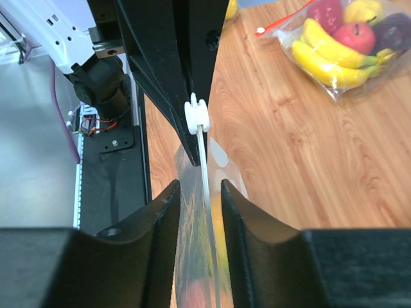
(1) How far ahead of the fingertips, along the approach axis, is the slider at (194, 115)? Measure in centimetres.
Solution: 2 centimetres.
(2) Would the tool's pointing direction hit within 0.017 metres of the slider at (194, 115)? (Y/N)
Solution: N.
